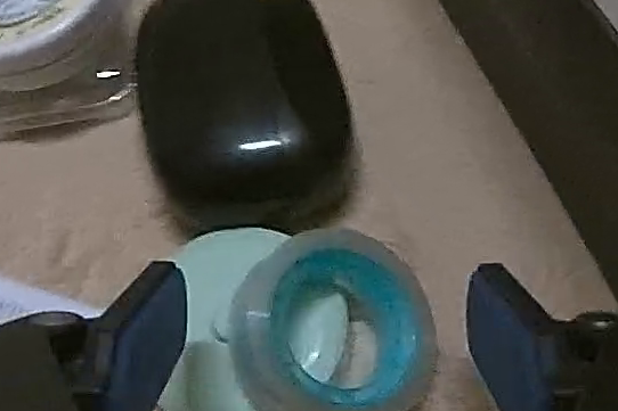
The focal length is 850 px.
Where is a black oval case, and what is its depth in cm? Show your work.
Location: (242, 101)
Edges: (140, 120), (343, 82)
Size in the image = sqrt((343 - 140)^2 + (120 - 82)^2) = 207 px
Physical size ≈ 5.1 cm
Distance = focal length * physical size / size in the image = 850 * 5.1 / 207 = 20.9 cm
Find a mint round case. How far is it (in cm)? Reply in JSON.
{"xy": [217, 336], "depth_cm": 17.9}
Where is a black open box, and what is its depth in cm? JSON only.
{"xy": [545, 51], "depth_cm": 18.0}
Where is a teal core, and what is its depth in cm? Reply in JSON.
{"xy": [346, 322], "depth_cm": 17.8}
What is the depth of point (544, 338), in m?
0.10
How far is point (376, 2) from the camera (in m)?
0.26
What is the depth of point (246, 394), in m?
0.17
